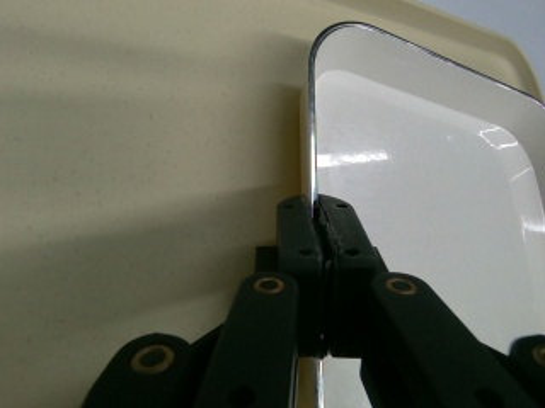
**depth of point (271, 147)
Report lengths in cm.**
14 cm.

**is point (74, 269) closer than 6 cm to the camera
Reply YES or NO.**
NO.

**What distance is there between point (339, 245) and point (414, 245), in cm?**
9 cm.

